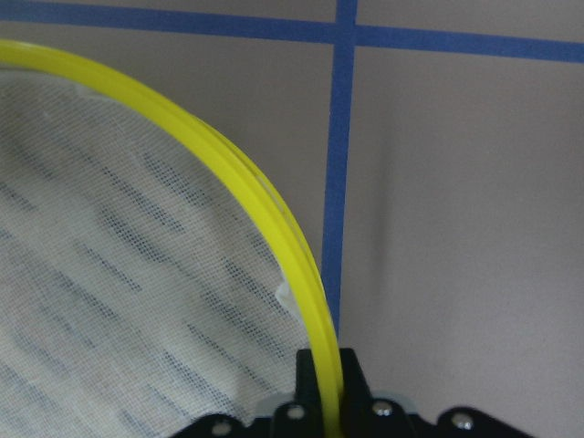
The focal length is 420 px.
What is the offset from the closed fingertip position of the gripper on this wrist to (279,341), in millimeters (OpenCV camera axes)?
(-19, -6, 23)

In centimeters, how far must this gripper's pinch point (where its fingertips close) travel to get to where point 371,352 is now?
5.7

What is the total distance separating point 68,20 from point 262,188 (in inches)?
5.49

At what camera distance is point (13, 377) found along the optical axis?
20.3 centimetres

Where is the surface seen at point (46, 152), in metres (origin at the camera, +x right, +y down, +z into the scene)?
(-0.109, -0.027, 0.182)

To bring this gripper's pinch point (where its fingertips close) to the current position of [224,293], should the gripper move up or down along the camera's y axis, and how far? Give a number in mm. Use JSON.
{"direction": "up", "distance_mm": 25}

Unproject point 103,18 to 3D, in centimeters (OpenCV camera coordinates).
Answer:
(-9.1, -9.3, 19.7)

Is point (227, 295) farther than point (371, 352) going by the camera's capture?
No

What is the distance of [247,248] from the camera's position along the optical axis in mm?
180

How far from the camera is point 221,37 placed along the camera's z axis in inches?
7.83

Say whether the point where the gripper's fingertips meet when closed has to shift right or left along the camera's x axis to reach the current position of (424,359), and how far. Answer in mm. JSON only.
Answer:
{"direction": "right", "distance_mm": 53}

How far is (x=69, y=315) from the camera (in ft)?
0.66

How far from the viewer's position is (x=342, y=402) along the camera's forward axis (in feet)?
0.42

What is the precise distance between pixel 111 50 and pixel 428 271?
0.607ft

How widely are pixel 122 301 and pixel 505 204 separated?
0.624ft

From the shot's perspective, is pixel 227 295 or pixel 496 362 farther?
pixel 496 362

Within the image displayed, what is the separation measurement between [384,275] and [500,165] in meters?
0.08

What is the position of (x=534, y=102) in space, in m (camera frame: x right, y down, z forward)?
(0.115, -0.055, 0.205)

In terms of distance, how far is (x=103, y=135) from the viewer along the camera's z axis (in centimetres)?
17.6

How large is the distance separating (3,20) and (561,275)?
0.971 ft

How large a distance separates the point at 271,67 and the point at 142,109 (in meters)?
0.08

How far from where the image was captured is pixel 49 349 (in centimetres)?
20.3

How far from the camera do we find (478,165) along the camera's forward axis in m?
0.21

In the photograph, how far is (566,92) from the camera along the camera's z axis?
0.672 feet

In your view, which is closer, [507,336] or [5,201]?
[5,201]
